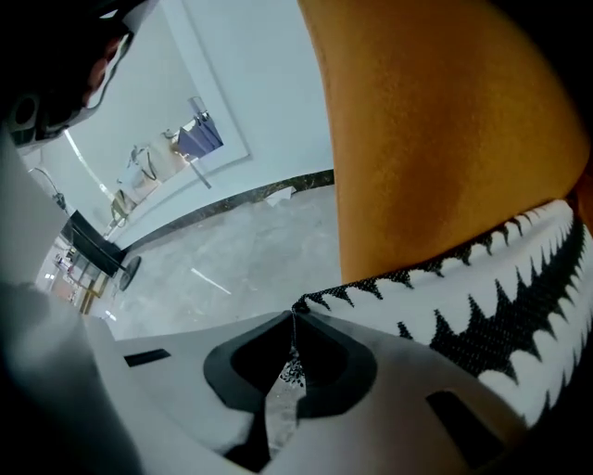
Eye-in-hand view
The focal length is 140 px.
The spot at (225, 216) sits 0.88 m from the camera.
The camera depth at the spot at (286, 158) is 0.69 m.
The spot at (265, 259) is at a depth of 0.63 m.
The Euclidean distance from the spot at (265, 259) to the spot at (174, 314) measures 0.57 m.
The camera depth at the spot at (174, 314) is 0.52 m.
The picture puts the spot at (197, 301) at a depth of 0.55 m.
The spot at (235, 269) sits 0.62 m from the camera.
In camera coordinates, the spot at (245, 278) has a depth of 0.59 m.
